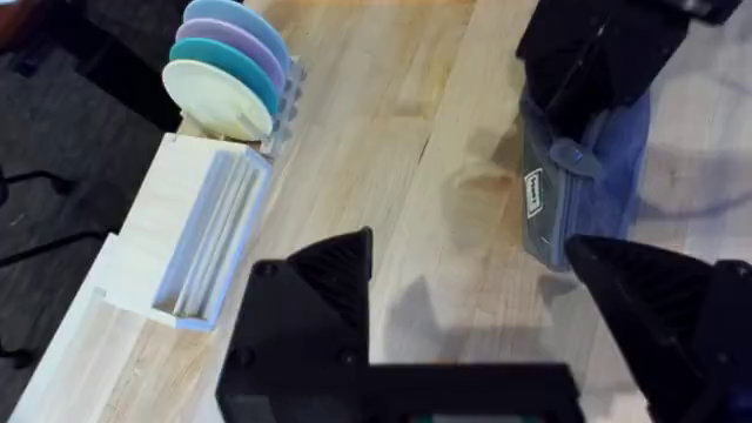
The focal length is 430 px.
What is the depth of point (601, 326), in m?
0.330
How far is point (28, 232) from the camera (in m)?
1.873
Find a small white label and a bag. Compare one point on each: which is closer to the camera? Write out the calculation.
Small white label: pixel (534, 176), depth ≈ 33.2 cm
Bag: pixel (581, 174), depth ≈ 28.7 cm
Comparison: 28.7 < 33.2
Answer: bag
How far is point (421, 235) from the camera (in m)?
0.398
